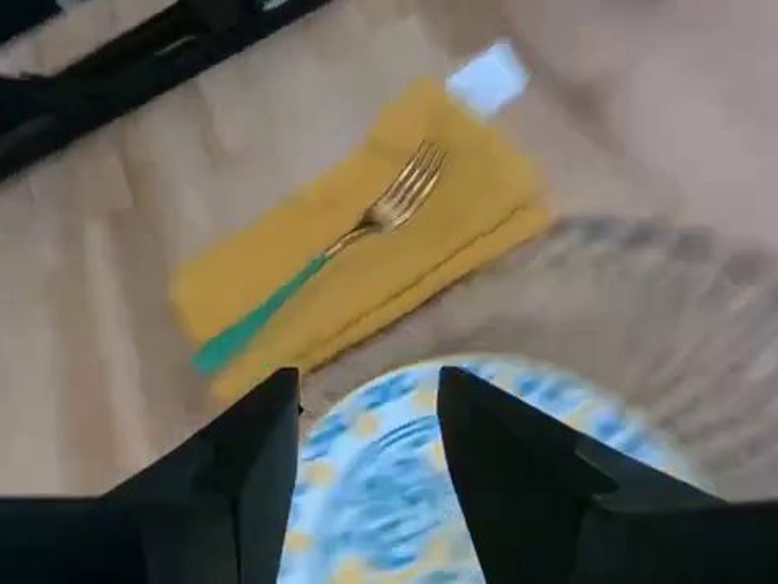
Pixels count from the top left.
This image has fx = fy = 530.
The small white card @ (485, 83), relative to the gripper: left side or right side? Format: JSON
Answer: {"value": "right"}
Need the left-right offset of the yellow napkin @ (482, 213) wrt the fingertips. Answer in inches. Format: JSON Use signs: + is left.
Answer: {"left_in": -3}
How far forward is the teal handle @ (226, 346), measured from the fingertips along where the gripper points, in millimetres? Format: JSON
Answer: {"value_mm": 197}
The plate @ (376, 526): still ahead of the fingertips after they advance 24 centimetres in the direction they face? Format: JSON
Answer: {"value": false}
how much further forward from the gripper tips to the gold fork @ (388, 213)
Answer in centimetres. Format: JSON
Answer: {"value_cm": 23}
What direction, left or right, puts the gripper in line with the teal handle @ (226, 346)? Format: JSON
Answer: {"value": "left"}
